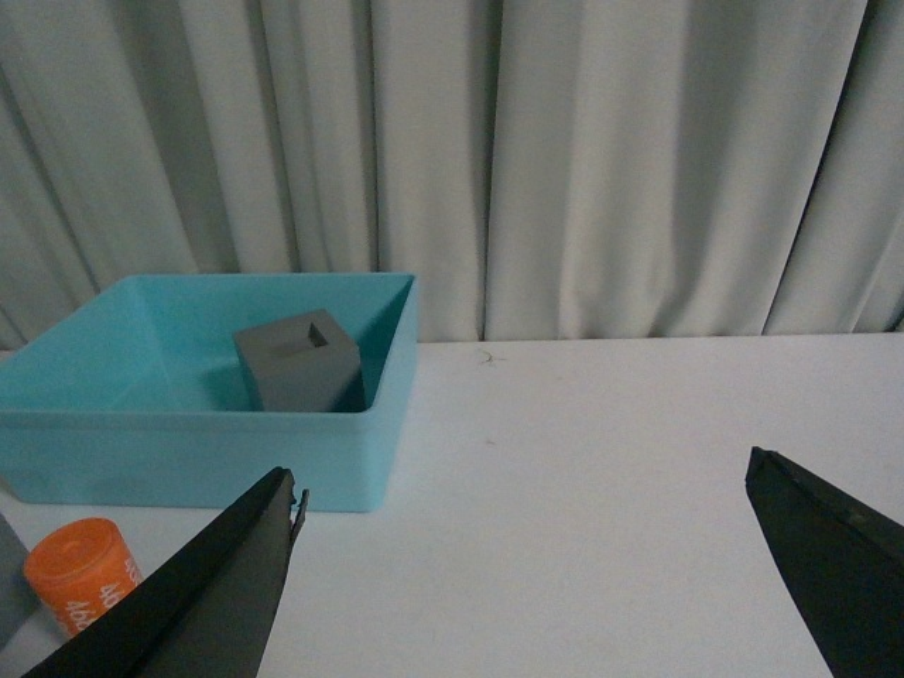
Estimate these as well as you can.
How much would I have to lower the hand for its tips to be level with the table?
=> About 271 mm
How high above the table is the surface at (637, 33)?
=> About 319 mm
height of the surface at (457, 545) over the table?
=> About 0 mm
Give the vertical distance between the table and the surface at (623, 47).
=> About 308 mm
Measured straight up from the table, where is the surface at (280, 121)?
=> About 253 mm
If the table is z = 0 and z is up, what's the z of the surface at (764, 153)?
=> About 217 mm
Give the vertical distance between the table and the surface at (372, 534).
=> About 0 mm
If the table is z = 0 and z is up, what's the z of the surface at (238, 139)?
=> About 239 mm
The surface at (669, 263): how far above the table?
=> About 94 mm
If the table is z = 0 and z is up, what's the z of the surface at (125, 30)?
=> About 330 mm
